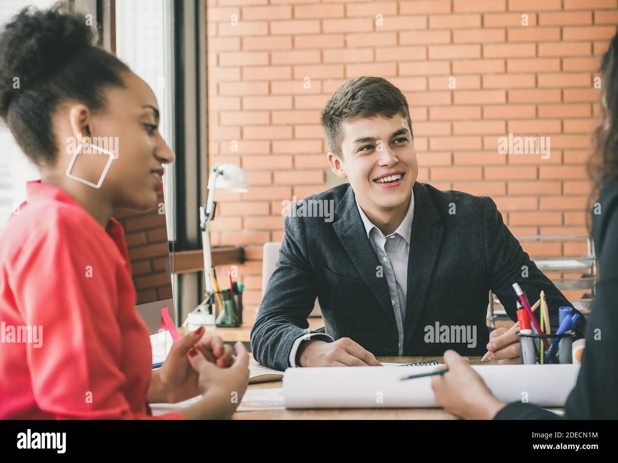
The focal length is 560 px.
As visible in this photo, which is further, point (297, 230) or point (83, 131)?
point (297, 230)

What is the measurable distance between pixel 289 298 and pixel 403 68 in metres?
1.92

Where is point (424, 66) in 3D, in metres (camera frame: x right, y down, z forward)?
(0.60, -0.86, 2.93)

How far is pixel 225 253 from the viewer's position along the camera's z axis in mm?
2837

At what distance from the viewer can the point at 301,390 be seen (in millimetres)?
814

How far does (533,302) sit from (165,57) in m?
2.22

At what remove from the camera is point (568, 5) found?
9.41ft

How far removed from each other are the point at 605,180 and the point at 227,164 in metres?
2.02

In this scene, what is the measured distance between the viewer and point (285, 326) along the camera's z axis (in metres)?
1.23

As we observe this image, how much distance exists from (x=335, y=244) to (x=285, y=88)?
5.60ft

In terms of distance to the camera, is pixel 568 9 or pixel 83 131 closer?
pixel 83 131

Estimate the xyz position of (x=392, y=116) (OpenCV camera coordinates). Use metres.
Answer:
(0.20, -0.28, 1.37)

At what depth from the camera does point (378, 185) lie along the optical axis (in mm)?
1423

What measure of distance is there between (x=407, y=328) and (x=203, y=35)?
2187 mm

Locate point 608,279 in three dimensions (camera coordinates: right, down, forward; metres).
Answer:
(0.30, 0.05, 0.57)

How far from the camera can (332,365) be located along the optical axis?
1003 millimetres

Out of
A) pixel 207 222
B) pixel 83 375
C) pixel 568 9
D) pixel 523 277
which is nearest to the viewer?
pixel 83 375

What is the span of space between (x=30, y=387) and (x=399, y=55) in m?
2.72

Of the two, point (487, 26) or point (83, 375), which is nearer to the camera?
point (83, 375)

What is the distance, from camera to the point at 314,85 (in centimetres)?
298

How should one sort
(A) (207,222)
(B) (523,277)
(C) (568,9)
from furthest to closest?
(C) (568,9) → (A) (207,222) → (B) (523,277)

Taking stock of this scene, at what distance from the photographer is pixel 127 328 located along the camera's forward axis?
24.0 inches

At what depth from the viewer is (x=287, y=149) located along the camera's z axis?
3.00 m
